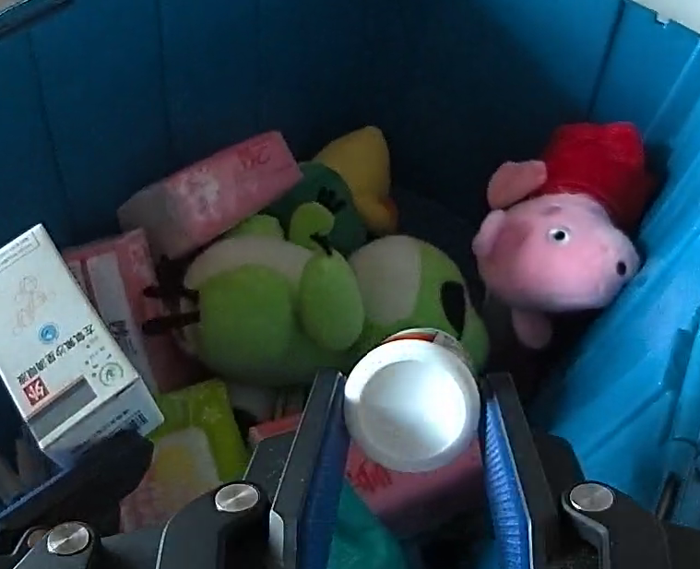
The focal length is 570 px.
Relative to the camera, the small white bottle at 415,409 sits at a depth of 10.9 centimetres.
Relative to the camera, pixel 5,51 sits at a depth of 26.4 centimetres.
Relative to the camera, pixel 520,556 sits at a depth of 7.2 centimetres.
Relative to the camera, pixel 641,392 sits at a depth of 18.4 centimetres.
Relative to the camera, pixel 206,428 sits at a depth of 31.9 centimetres.
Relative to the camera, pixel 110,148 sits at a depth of 36.7 centimetres.
